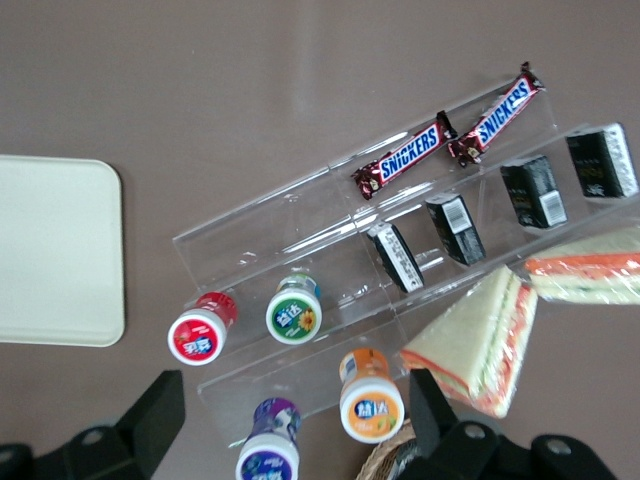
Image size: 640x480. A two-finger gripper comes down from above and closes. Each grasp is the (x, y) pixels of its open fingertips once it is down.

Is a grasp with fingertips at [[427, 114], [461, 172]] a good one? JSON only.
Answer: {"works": true}

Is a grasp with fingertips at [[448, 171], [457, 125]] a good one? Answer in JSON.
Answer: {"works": true}

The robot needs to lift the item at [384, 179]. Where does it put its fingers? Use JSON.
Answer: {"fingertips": [[431, 110], [463, 172]]}

